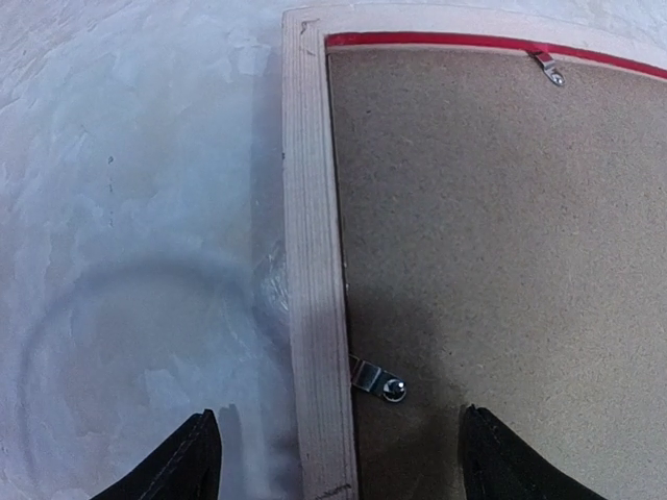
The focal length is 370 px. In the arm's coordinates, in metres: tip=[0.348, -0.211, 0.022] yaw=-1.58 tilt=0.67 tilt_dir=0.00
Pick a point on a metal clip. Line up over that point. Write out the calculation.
Metal clip: at (371, 379)
Going straight down, the gripper lands at: (338, 432)
Error right in the picture ~ 0.010 m
Error up in the picture ~ 0.015 m
Picture right, in the arm's axes = (cos(yaw), sin(yaw)) = (cos(-1.58), sin(-1.58)) = (-0.009, -1.000)
Picture up, in the arm's axes = (-sin(yaw), cos(yaw)) = (1.000, -0.009)
Move = error right * picture right + error up * picture up = 0.010 * (-0.009, -1.000) + 0.015 * (1.000, -0.009) = (0.015, -0.010) m
New position = tip + move = (0.348, -0.211) + (0.015, -0.010) = (0.363, -0.221) m
Length of the move = sqrt(0.015**2 + (-0.010)**2) = 0.018 m
Lined up before moving (within 0.02 m)? 0.018 < 0.02, so yes
